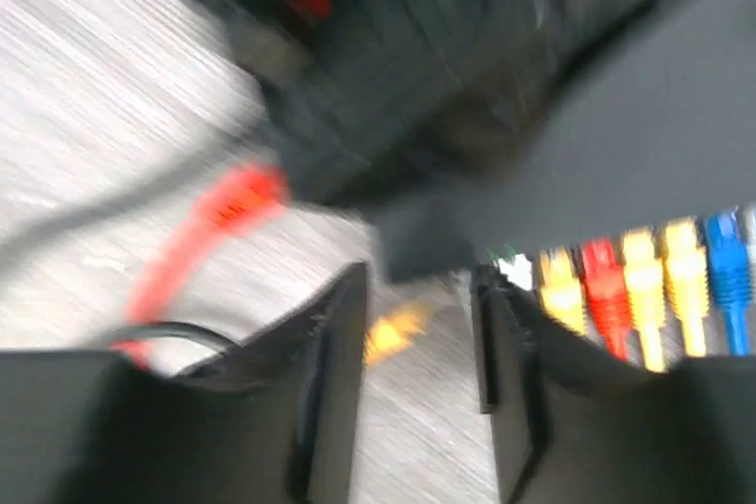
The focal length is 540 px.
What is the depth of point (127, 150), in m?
0.180
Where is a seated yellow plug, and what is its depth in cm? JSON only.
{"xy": [561, 294], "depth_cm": 17.4}
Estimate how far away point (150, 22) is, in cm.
17.9
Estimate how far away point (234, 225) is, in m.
0.182
